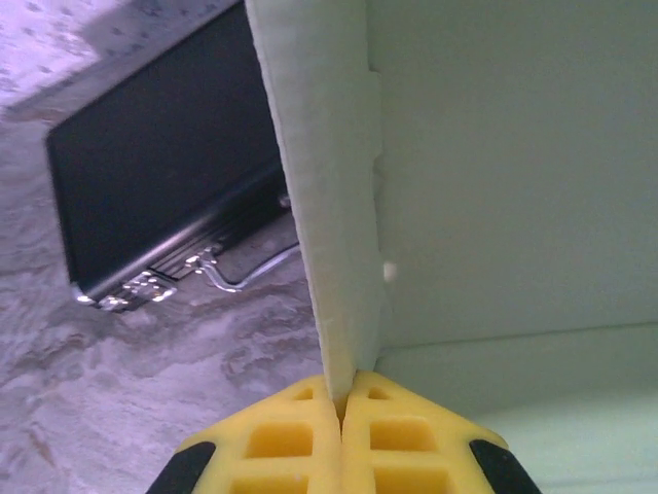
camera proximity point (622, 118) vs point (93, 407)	point (622, 118)
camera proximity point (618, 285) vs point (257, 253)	point (618, 285)
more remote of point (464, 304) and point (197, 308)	point (197, 308)
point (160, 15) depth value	0.512 meters
